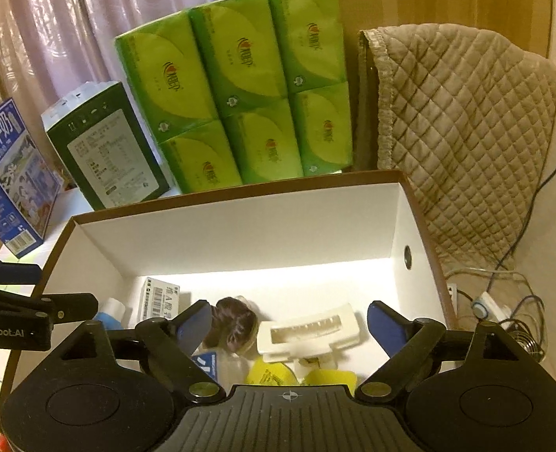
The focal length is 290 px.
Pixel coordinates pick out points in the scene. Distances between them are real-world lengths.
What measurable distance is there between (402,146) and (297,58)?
22.8cm

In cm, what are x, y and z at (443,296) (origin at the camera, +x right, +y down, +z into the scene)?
(9.4, 4.0, 14.5)

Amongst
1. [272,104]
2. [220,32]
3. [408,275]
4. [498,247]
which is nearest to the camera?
[408,275]

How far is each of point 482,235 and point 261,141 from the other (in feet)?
1.741

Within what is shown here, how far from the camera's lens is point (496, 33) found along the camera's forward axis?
0.295 meters

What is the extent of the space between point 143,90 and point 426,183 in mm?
435

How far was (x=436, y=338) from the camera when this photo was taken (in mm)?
76

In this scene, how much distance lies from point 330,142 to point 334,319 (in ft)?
0.788

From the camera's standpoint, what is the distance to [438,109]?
37.6 cm

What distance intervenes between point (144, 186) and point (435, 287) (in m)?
0.416

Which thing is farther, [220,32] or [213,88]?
[213,88]

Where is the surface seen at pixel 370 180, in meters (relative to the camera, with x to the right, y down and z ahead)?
(0.072, -0.036, 0.220)

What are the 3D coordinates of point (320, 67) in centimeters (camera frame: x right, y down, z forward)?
(4.7, -18.4, 30.3)

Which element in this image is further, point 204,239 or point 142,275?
point 142,275

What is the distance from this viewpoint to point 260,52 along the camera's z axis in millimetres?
272

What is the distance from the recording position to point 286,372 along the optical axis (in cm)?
22.7

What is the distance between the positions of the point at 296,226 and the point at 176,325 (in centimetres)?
17.6

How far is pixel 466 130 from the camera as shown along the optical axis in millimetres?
397

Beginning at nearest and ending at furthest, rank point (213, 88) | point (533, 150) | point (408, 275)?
point (408, 275)
point (213, 88)
point (533, 150)

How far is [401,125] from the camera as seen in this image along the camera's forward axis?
40.0 cm

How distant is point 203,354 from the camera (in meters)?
0.223

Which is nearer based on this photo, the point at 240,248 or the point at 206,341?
the point at 206,341

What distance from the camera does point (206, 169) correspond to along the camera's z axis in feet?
1.128
